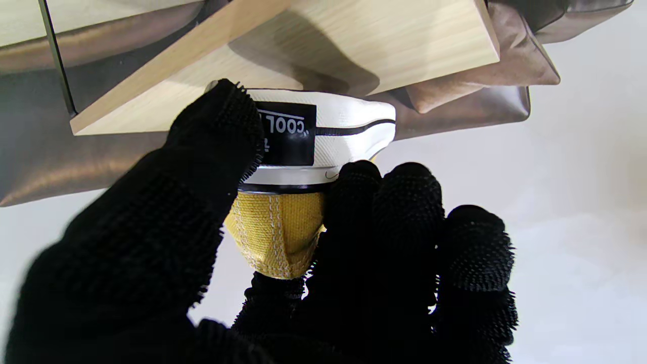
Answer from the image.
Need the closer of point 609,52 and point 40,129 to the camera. point 609,52
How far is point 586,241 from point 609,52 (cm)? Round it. 22 centimeters
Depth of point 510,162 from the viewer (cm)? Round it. 33 centimeters
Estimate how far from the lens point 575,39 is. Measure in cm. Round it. 31 centimeters
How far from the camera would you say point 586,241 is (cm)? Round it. 34 centimeters
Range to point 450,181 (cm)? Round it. 34 centimeters
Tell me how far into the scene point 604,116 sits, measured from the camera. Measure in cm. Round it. 32 centimeters
